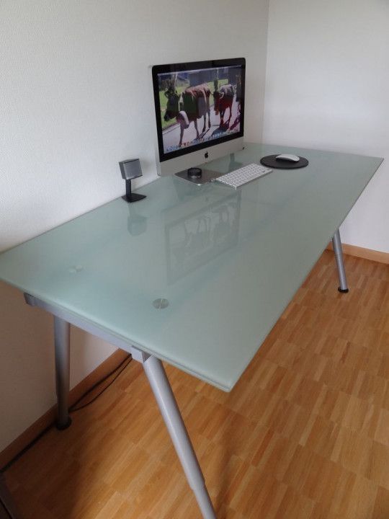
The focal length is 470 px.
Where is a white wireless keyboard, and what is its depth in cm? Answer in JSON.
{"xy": [243, 175], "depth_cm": 231.4}
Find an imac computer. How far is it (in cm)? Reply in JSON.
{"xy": [197, 112], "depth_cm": 217.6}
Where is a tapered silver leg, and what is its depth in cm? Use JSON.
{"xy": [61, 370], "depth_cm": 200.1}
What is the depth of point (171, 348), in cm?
137.6
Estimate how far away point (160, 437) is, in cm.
211.9
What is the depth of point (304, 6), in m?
2.795
